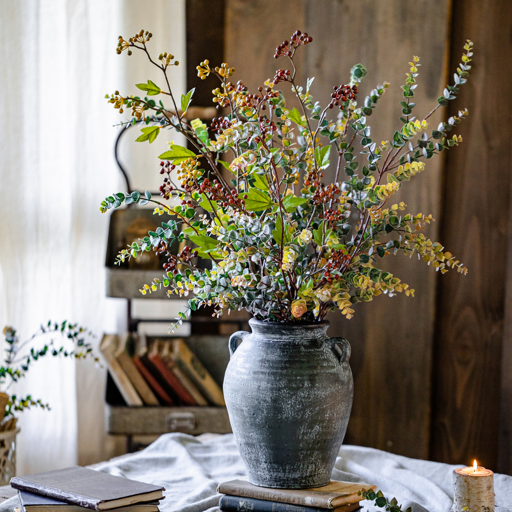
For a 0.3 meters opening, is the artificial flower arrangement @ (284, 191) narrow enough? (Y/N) N
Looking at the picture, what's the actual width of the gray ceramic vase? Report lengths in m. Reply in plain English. Around 0.20 meters across.
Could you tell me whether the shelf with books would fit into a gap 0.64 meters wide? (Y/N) Y
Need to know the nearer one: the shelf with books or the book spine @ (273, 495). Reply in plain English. Going with the book spine.
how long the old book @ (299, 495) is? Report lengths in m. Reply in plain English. Around 0.26 meters long.
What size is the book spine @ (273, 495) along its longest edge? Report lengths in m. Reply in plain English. Looks like 0.19 meters.
